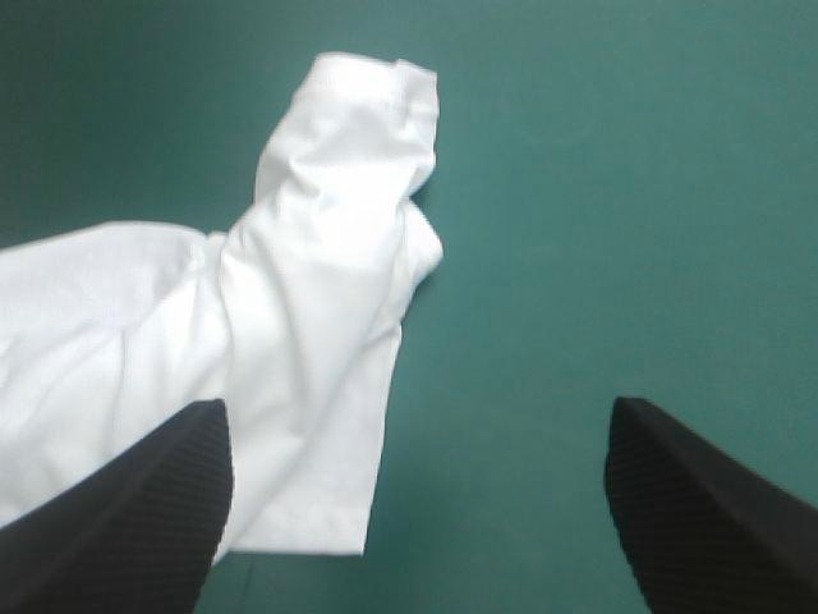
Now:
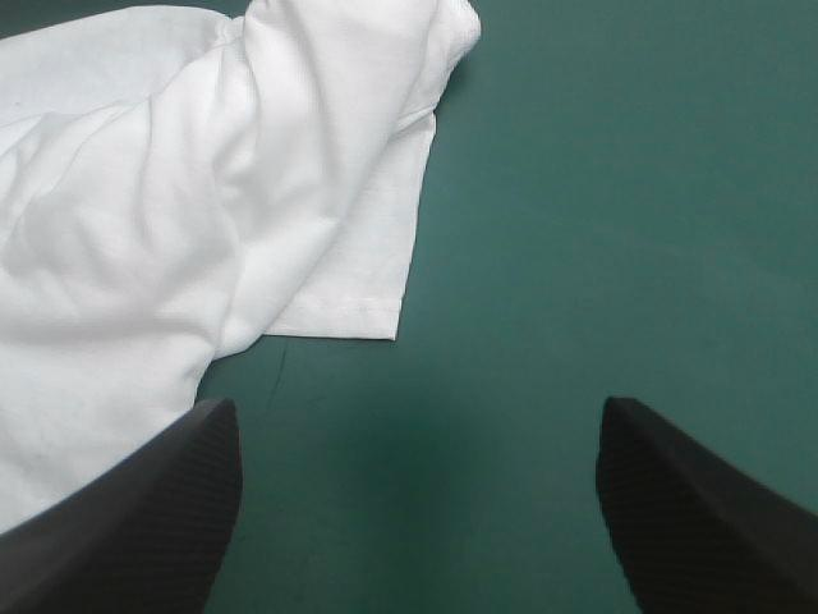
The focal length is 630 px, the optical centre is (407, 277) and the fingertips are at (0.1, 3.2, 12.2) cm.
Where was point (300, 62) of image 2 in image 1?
[272, 296]
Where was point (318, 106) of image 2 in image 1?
[289, 336]
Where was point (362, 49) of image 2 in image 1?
[331, 287]
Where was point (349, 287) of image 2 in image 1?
[317, 497]
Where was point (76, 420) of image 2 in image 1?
out of view
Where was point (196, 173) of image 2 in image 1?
[166, 410]
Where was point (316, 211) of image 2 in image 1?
[285, 428]
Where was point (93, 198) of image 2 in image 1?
[64, 435]
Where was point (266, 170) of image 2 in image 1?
[236, 396]
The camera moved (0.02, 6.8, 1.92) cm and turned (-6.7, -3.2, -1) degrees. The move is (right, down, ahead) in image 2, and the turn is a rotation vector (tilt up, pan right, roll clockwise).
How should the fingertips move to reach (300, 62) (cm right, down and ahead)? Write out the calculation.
In image 1: (272, 296)
Lens distortion: small
Without the rotation = (272, 296) rotated by (6.7, 3.2, 1) degrees = (308, 220)
Shift in y = 220 - 62 = 158 px
Pixels from centre = 220 - 277 = -57 px
Depth = (focal length * move down - pixels from centre * move ahead) / shift = (630 * 6.8 - (-57) * 1.92) / 158 = (4284 - (-109.44)) / 158 = 4393.44 / 158 = 27.8 cm
Right of the camera = (x - centre x) * depth / focal length = (300 - 407) * 27.8 / 630 = -4.7 cm
Down from the camera = (y - centre y) * depth / focal length = (62 - 277) * 27.8 / 630 = -9.5 cm
From the fingertips = (right, down, depth) - fingertips = (-4.7, -9.5, 27.8) - (0.1, 3.2, 12.2) = (-4.8, -12.7, 15.6) cm
Between the fingers? no
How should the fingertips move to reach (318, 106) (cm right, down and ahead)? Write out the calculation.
In image 1: (289, 336)
Lens distortion: small
Without the rotation = (289, 336) rotated by (6.7, 3.2, 1) degrees = (325, 260)
Shift in y = 260 - 106 = 154 px
Pixels from centre = 260 - 277 = -17 px
Depth = (focal length * move down - pixels from centre * move ahead) / shift = (630 * 6.8 - (-17) * 1.92) / 154 = (4284 - (-32.64)) / 154 = 4316.64 / 154 = 28.0 cm
Right of the camera = (x - centre x) * depth / focal length = (318 - 407) * 28.0 / 630 = -4.0 cm
Down from the camera = (y - centre y) * depth / focal length = (106 - 277) * 28.0 / 630 = -7.6 cm
From the fingertips = (right, down, depth) - fingertips = (-4.0, -7.6, 28.0) - (0.1, 3.2, 12.2) = (-4.1, -10.8, 15.8) cm
Between the fingers? no
